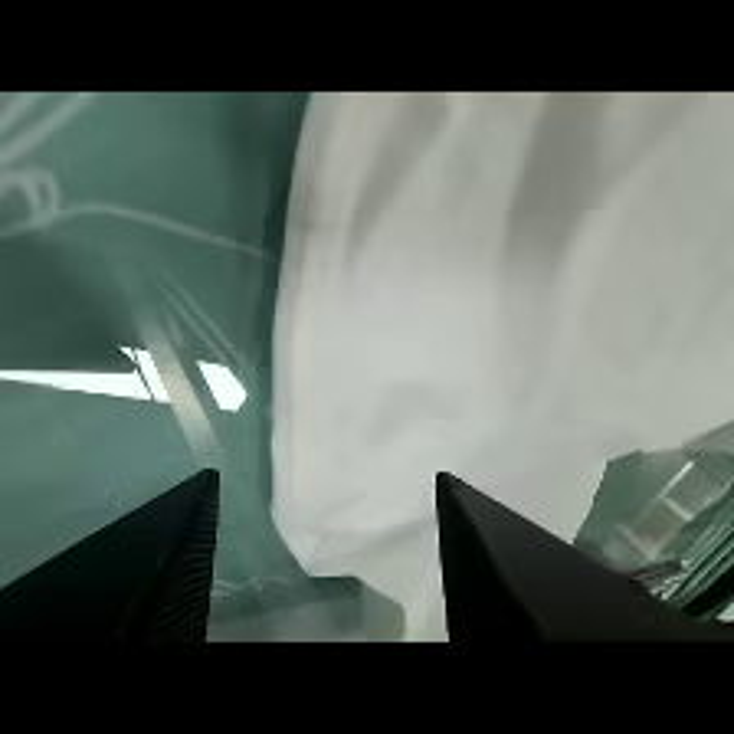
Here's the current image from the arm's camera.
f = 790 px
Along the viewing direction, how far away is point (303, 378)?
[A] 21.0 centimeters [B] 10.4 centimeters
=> [A]
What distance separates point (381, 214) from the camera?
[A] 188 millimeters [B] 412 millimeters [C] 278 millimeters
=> [A]
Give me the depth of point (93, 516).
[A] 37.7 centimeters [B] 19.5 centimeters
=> [B]
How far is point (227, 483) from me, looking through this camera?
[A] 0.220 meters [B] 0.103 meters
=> [A]
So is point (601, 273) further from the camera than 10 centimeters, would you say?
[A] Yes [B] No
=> [A]
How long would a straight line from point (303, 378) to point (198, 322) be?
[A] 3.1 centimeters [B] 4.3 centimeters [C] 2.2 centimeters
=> [B]
